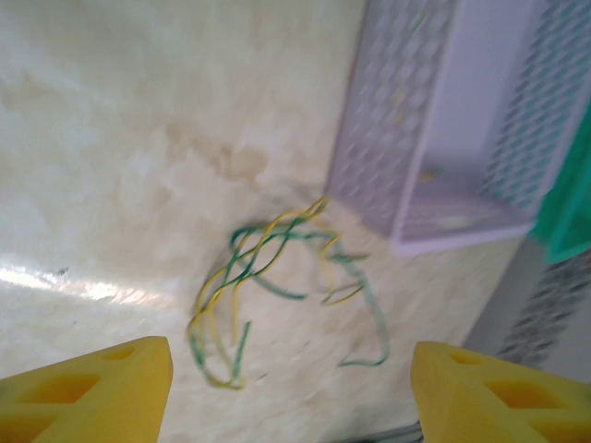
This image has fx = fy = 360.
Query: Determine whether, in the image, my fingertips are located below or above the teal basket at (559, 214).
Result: below
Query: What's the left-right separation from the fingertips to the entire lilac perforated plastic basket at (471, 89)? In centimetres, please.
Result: right by 18.4
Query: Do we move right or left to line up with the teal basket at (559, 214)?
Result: right
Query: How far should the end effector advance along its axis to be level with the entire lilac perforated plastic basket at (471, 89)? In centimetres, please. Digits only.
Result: 32.6
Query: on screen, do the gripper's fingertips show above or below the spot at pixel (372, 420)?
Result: above
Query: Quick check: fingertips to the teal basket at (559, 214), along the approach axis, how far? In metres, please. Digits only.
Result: 0.283
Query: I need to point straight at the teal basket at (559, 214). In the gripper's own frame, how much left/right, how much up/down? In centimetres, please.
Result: right by 28.6, down by 8.7
